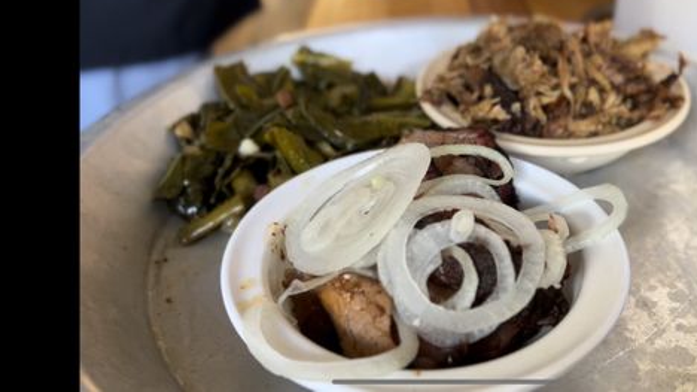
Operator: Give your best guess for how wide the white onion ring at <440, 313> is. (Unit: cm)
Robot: 5.4
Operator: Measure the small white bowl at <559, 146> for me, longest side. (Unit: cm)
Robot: 10.6
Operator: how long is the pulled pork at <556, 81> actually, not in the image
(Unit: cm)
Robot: 10.7
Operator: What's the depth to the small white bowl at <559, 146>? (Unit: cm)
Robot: 48.9
